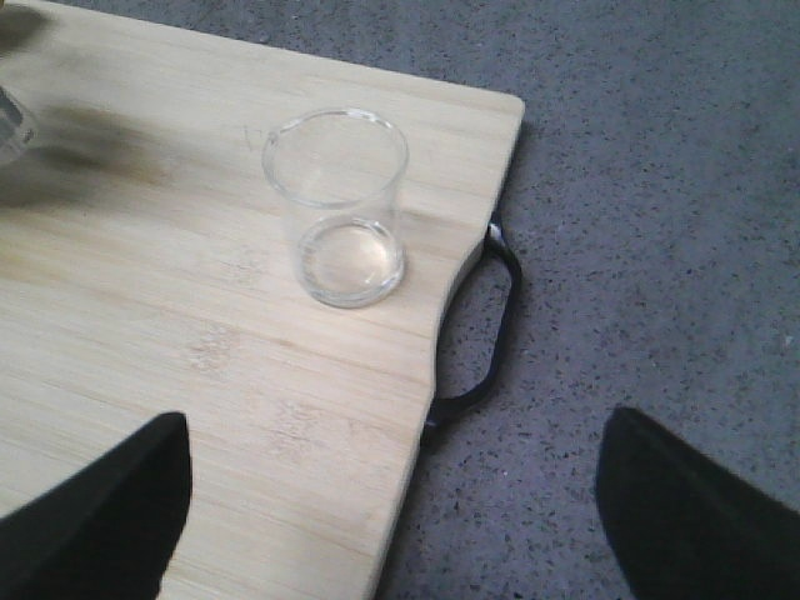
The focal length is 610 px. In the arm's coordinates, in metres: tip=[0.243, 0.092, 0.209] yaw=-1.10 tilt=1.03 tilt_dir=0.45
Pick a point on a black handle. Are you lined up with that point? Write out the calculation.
Black handle: at (445, 411)
Spot straight below the gripper: (401, 585)
Gap right in the picture ≈ 0.017 m
Gap up in the picture ≈ 0.053 m
Picture right, in the arm's axes = (cos(yaw), sin(yaw)) = (cos(-1.10), sin(-1.10)) = (0.454, -0.891)
Picture up, in the arm's axes = (-sin(yaw), cos(yaw)) = (0.891, 0.454)
Move = gap right × picture right + gap up × picture up = 0.017 × (0.454, -0.891) + 0.053 × (0.891, 0.454) = (0.055, 0.009) m
New position = tip + move = (0.243, 0.092) + (0.055, 0.009) = (0.298, 0.101) m
Length of the move = √(0.055² + 0.009²) = 0.056 m
Lined up (within 0.02 m)? 0.056 ≥ 0.02, so no
